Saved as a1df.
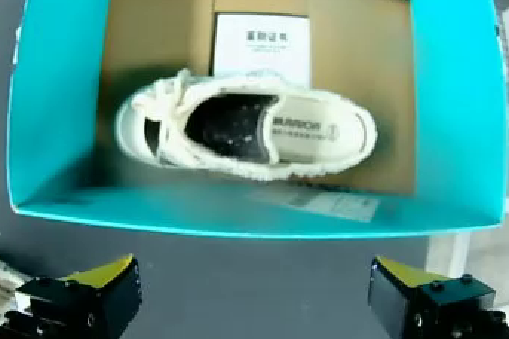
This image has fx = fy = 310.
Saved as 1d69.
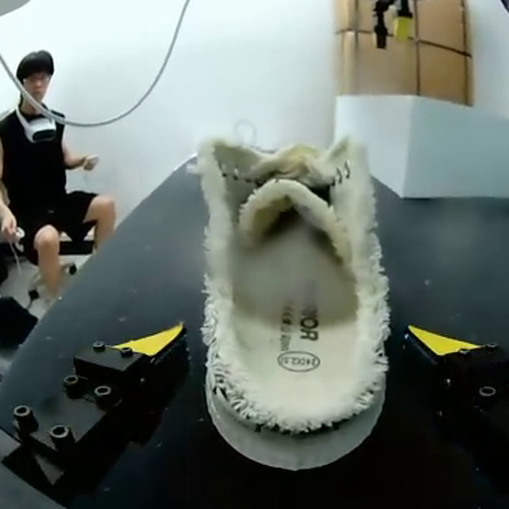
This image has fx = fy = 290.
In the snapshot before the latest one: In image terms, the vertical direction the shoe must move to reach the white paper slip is up.
